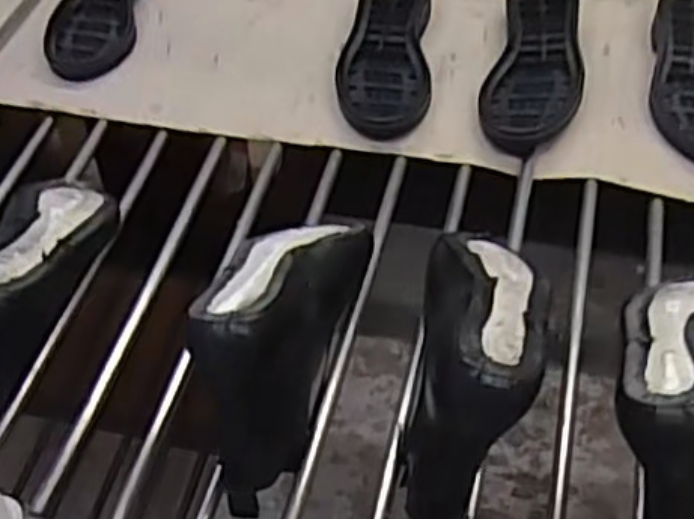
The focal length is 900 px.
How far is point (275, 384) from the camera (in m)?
0.587
